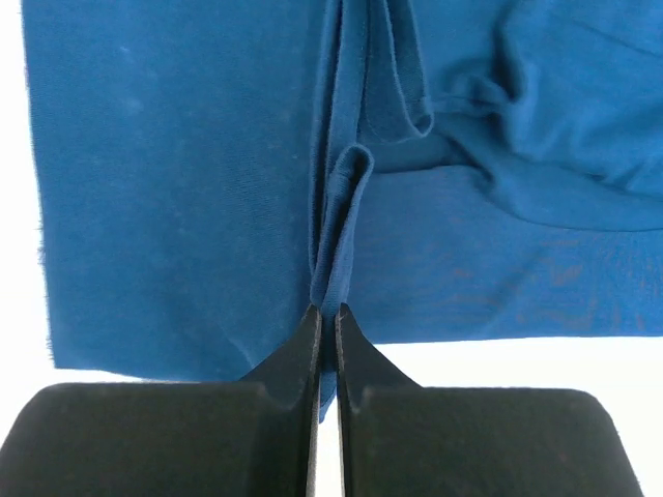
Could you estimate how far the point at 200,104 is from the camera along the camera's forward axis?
18.7cm

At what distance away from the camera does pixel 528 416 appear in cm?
3.2

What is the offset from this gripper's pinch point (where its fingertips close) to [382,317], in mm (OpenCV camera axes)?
(29, 16, 73)

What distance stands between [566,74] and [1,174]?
0.280 m

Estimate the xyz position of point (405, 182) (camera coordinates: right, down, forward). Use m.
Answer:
(0.038, -0.036, 0.211)

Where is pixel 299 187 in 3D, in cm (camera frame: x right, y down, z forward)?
(-1.5, -3.0, 19.1)

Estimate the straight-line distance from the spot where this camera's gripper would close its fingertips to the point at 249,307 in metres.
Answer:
0.065

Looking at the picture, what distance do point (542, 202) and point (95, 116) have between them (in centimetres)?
22.7

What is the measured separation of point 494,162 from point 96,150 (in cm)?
19.3

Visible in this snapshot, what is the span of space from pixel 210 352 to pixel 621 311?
0.237 metres

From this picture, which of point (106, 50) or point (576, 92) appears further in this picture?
point (576, 92)

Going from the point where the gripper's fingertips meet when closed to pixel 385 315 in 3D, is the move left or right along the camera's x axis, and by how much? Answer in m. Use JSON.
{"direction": "right", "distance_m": 0.031}

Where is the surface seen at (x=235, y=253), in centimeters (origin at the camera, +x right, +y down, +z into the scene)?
(-4.7, 0.0, 19.8)

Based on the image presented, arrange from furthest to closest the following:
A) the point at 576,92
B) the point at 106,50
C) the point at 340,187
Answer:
the point at 576,92
the point at 106,50
the point at 340,187

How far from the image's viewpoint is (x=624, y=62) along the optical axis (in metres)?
0.212

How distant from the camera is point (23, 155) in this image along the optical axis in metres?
0.187

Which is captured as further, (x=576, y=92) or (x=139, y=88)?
(x=576, y=92)

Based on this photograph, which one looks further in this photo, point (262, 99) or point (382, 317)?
point (382, 317)

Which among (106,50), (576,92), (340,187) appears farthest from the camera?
(576,92)

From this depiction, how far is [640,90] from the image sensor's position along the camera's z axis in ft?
0.704

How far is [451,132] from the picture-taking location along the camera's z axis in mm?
203

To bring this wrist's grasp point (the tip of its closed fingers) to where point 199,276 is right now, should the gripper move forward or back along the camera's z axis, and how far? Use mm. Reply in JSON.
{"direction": "forward", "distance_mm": 51}

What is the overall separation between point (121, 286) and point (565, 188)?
23.7 cm

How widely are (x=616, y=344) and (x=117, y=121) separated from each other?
0.321 metres

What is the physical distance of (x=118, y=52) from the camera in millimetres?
178

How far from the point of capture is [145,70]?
0.181 m

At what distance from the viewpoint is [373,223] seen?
0.214 metres
